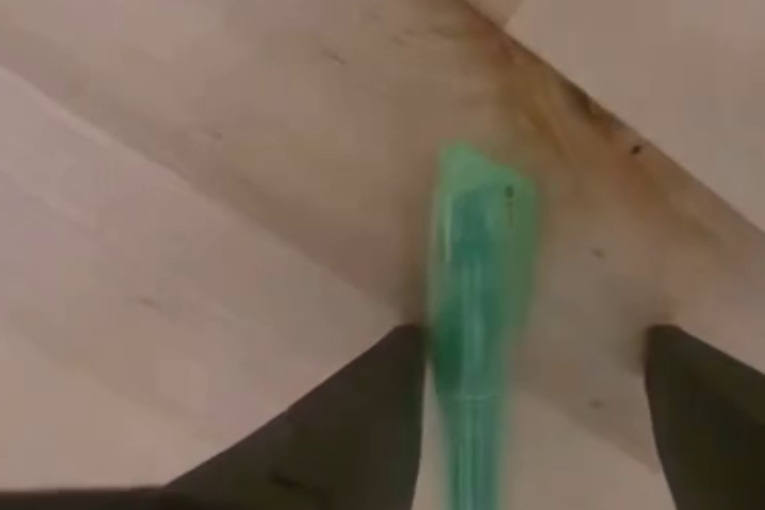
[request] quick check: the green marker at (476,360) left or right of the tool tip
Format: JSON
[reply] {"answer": "left"}
